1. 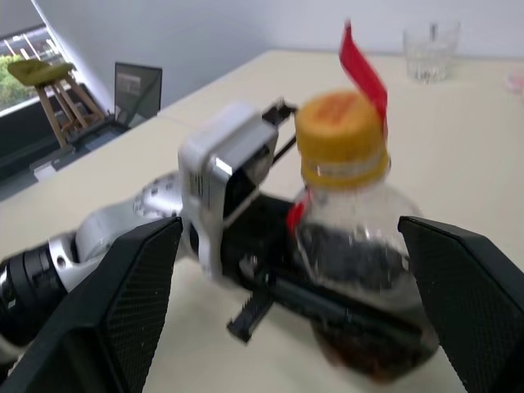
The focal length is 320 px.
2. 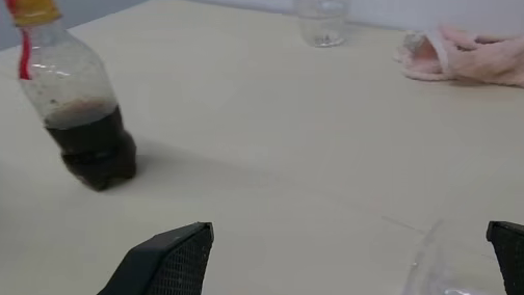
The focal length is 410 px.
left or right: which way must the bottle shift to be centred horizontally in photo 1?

left

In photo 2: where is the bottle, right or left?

left

